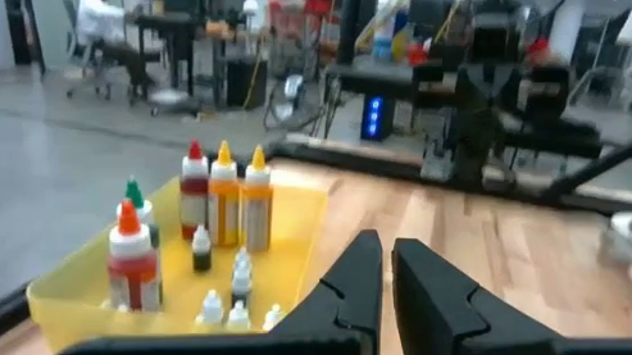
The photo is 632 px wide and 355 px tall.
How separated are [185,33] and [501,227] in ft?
12.13

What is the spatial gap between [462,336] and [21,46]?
5560 mm

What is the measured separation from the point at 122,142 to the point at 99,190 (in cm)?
66.6

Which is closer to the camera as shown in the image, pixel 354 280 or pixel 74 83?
pixel 354 280

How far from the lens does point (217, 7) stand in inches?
154.33

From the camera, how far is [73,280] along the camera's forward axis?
35.9 centimetres

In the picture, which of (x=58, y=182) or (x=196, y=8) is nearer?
(x=58, y=182)

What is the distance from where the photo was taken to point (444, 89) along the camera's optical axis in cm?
50.4

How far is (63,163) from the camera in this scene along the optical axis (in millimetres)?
2476

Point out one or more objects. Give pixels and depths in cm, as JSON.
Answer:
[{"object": "bottles", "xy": [223, 201], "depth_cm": 51.0}, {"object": "tray", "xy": [74, 292], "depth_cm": 35.6}]

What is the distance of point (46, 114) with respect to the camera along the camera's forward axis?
3198 mm

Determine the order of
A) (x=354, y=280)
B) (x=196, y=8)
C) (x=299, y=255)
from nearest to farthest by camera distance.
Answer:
1. (x=354, y=280)
2. (x=299, y=255)
3. (x=196, y=8)

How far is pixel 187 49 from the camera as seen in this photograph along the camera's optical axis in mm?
3842

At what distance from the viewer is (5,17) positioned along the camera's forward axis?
4.33 m

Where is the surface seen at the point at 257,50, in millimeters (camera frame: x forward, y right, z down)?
(3948, -540, -1188)

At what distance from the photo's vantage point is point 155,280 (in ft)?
1.17

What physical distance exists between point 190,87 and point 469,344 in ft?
13.80

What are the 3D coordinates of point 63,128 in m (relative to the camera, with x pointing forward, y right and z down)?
(2.958, -1.700, -0.330)
